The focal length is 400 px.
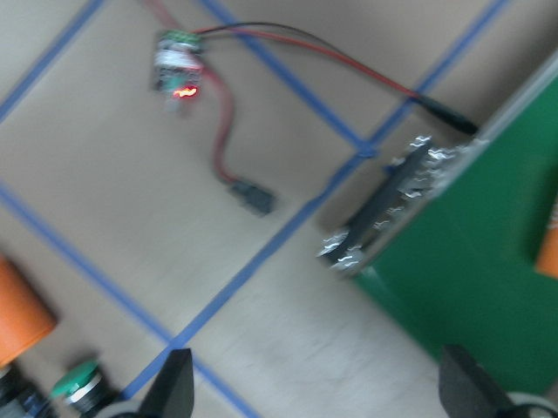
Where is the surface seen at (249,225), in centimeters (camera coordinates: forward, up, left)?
(34.5, -1.2, 2.7)

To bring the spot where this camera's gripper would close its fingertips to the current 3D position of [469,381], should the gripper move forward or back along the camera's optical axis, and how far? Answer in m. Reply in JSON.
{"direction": "back", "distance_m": 0.040}

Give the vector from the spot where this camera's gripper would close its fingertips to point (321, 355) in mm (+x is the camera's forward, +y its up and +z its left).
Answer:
(193, -70, -22)

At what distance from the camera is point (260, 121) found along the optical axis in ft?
1.113

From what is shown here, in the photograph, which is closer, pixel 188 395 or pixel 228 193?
pixel 188 395

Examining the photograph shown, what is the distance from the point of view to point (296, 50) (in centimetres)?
33.6

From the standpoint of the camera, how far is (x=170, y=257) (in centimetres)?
34.6

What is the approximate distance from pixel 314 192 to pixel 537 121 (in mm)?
167

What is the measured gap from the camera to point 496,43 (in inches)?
13.27

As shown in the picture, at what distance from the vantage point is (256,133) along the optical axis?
340 mm

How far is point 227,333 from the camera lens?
0.351 meters

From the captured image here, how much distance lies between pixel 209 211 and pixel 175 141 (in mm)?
65

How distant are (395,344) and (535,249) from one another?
142 millimetres

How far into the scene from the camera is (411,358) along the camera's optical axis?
0.355 m

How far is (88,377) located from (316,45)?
331 millimetres

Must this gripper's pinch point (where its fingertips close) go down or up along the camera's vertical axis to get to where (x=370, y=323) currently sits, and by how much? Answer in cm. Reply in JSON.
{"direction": "down", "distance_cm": 4.1}

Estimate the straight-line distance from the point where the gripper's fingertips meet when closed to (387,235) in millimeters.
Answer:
135

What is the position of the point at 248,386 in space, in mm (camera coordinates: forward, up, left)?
(355, -154, 29)

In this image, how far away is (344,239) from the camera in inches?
10.90

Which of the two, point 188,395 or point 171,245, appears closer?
point 188,395

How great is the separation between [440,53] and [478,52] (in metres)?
0.032

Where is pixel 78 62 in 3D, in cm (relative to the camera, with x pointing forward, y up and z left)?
(33.4, 12.3, 16.8)

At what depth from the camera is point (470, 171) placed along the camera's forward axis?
0.270m

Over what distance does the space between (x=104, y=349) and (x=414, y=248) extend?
275mm

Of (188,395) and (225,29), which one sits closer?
(188,395)
